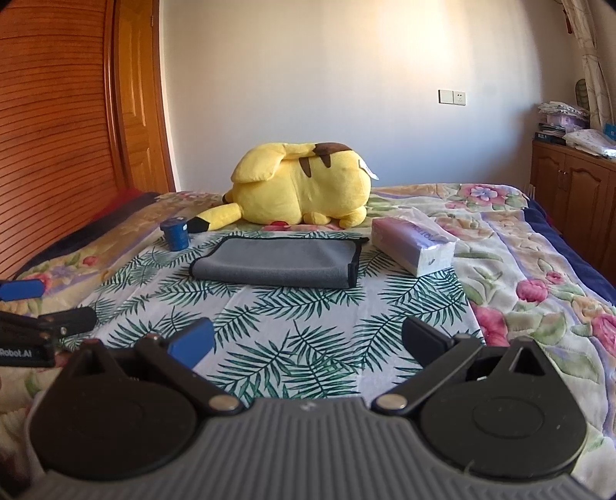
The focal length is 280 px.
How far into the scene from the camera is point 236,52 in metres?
1.43

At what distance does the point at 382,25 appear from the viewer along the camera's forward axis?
1208mm

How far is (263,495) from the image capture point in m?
0.03

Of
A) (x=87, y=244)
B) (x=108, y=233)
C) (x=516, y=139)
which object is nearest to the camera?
(x=87, y=244)

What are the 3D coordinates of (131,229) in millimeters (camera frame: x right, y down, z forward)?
(-521, -66, 721)

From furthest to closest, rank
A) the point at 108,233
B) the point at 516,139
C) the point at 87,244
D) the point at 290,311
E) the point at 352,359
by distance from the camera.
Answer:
the point at 516,139 → the point at 108,233 → the point at 87,244 → the point at 290,311 → the point at 352,359

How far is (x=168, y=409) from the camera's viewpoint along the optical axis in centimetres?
5.0

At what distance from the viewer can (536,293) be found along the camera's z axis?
1.253 ft

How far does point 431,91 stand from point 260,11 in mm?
1154

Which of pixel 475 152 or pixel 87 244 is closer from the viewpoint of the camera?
pixel 87 244

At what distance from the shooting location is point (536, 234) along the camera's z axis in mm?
583

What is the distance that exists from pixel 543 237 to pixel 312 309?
643 millimetres

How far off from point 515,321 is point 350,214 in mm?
477

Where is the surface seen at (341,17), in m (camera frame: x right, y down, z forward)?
(0.190, -1.364, 1.230)

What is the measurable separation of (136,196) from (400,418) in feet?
3.69

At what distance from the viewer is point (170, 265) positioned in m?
0.53

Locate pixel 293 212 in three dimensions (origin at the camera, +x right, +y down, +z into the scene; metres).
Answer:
(-0.040, -0.100, 0.723)

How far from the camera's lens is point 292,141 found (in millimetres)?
1645

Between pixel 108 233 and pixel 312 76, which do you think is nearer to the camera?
pixel 108 233

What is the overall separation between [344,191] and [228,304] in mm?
412

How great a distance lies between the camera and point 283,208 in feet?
2.35

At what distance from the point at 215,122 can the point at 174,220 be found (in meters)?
1.36
